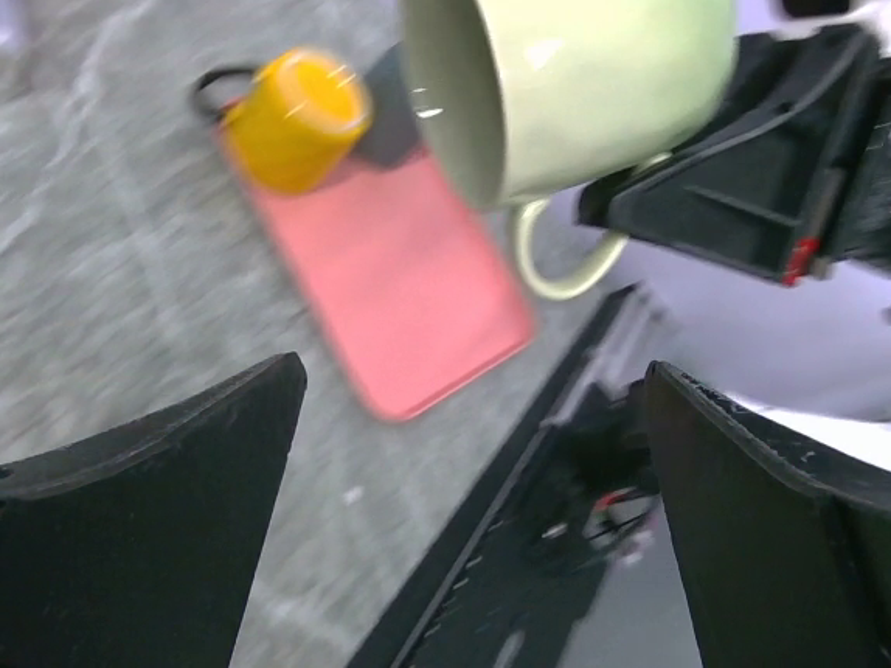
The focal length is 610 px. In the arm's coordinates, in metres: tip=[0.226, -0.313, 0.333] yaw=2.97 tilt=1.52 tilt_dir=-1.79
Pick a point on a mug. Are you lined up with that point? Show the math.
Mug: pixel (570, 50)
Where the gripper would land if lowered straight down: (150, 571)
Gap right in the picture: about -0.002 m
Gap up in the picture: about 0.080 m
Picture right, in the arm's axes = (cos(yaw), sin(yaw)) = (cos(2.97), sin(2.97)) = (-0.985, 0.171)
Picture up, in the arm's axes = (-sin(yaw), cos(yaw)) = (-0.171, -0.985)
Move = gap right * picture right + gap up * picture up = -0.002 * (-0.985, 0.171) + 0.080 * (-0.171, -0.985) = (-0.012, -0.079) m
Goal = tip + move = (0.226, -0.313) + (-0.012, -0.079) = (0.214, -0.392) m
Length of the move = sqrt((-0.012)^2 + (-0.079)^2) = 0.080 m
Lined up (within 0.02 m)? 0.080 >= 0.02, so no
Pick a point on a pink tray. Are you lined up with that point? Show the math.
Pink tray: pixel (419, 303)
Where the gripper would land if lowered straight down: (150, 571)
Gap right in the picture: about 0.151 m
Gap up in the picture: about 0.248 m
Picture right, in the arm's axes = (cos(yaw), sin(yaw)) = (cos(2.97), sin(2.97)) = (-0.985, 0.171)
Picture up, in the arm's axes = (-sin(yaw), cos(yaw)) = (-0.171, -0.985)
Move = gap right * picture right + gap up * picture up = 0.151 * (-0.985, 0.171) + 0.248 * (-0.171, -0.985) = (-0.191, -0.218) m
Goal = tip + move = (0.226, -0.313) + (-0.191, -0.218) = (0.035, -0.531) m
Length of the move = sqrt((-0.191)^2 + (-0.218)^2) = 0.290 m
Lined up (within 0.02 m)? 0.290 >= 0.02, so no
